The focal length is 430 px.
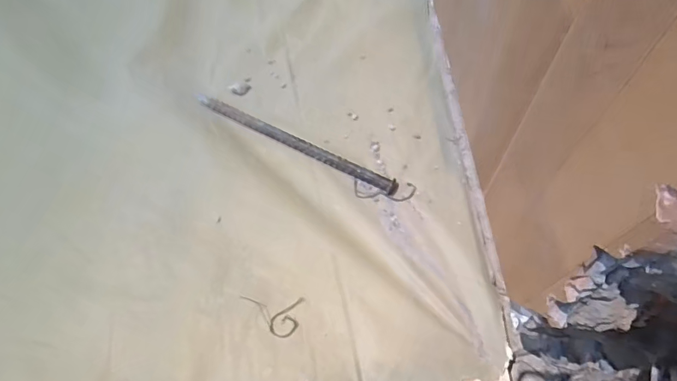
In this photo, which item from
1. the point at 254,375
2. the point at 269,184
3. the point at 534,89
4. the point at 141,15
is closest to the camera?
the point at 254,375

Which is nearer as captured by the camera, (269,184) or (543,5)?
(269,184)

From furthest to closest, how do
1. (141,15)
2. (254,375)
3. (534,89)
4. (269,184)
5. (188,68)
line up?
(141,15)
(534,89)
(188,68)
(269,184)
(254,375)

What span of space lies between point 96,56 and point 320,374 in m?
0.879

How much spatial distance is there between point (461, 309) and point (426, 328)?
0.047 m

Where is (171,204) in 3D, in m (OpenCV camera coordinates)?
(-0.235, 0.020, 0.612)

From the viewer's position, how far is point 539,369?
1.605ft

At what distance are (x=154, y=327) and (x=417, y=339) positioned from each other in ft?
1.016

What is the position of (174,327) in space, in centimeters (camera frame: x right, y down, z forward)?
(-19.4, 16.2, 51.5)

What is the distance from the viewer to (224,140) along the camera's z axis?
2.058 ft

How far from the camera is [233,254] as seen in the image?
0.559 metres

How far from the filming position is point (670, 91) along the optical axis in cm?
68.0

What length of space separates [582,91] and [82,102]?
37.26 inches

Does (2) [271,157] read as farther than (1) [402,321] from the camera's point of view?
Yes

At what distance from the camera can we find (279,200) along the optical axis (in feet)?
1.903

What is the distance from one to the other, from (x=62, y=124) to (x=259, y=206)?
489 millimetres

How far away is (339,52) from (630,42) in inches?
18.54

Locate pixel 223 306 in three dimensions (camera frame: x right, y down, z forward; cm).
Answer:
(-13.8, 13.9, 52.2)

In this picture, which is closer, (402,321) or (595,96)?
(402,321)

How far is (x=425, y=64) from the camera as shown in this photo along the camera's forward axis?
0.666 metres

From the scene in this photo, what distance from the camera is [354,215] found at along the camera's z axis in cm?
57.0

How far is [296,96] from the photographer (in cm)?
67.5

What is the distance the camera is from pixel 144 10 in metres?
1.064
